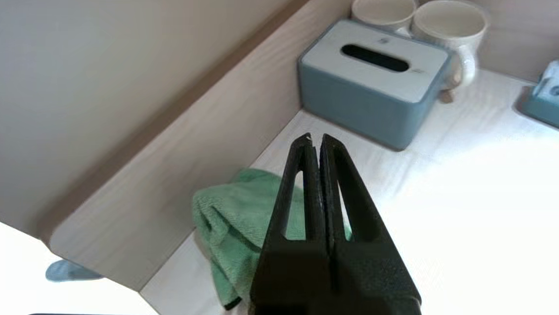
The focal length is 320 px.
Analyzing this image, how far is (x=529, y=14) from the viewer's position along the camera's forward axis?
0.391 m

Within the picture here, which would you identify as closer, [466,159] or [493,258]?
[493,258]

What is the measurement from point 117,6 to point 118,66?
40mm

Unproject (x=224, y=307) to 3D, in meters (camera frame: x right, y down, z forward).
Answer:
(-0.055, 0.151, 0.320)

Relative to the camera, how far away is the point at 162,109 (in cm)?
28.3

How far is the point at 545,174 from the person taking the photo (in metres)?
0.366

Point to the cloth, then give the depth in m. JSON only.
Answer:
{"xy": [228, 217], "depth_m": 0.277}

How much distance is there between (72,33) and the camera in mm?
199

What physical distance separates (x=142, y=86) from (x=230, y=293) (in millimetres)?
207

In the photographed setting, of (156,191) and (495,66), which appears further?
(495,66)

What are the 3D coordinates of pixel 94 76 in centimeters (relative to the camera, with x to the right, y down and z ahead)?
(-12.8, -5.6, 22.2)

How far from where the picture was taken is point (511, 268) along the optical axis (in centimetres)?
31.2

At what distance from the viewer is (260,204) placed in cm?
30.1

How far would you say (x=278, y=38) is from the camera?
0.348 meters

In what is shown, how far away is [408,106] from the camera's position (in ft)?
1.114

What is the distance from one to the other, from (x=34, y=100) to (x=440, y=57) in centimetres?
39.3

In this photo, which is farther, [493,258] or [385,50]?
[385,50]

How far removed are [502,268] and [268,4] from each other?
14.30 inches
